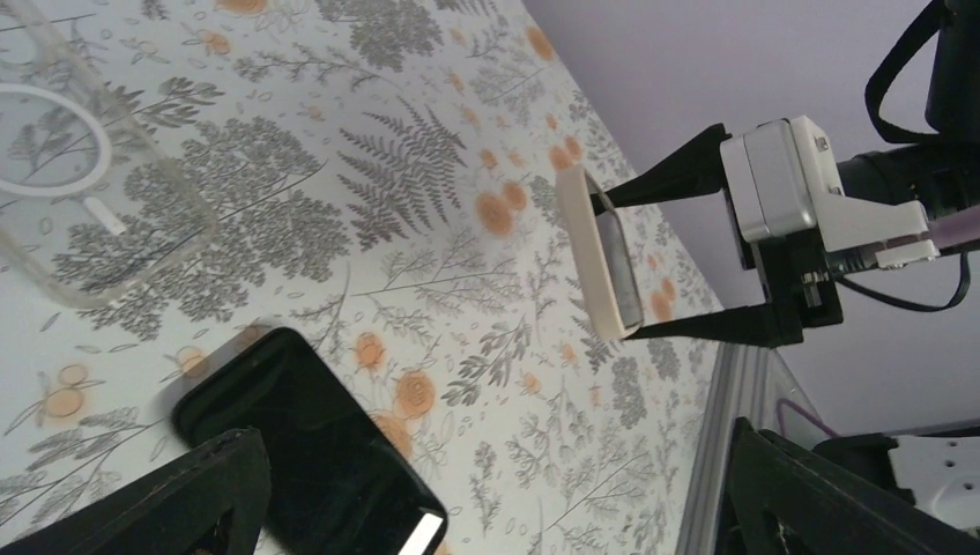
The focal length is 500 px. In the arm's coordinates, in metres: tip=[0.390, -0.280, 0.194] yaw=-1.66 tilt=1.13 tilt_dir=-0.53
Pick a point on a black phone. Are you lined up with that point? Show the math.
Black phone: at (351, 502)
Going straight down, the gripper lands at: (218, 516)
Gap right in the picture ≈ 0.059 m
Gap up in the picture ≈ 0.009 m
Picture right, in the arm's axes = (cos(yaw), sin(yaw)) = (cos(-1.66), sin(-1.66)) = (-0.089, -0.996)
Picture up, in the arm's axes = (-sin(yaw), cos(yaw)) = (0.996, -0.089)
Move = gap right * picture right + gap up * picture up = 0.059 * (-0.089, -0.996) + 0.009 * (0.996, -0.089) = (0.004, -0.060) m
Goal = tip + move = (0.390, -0.280) + (0.004, -0.060) = (0.394, -0.340) m
Distance to move = sqrt(0.004^2 + (-0.060)^2) = 0.060 m
Lined up (within 0.02 m)? 0.060 >= 0.02, so no
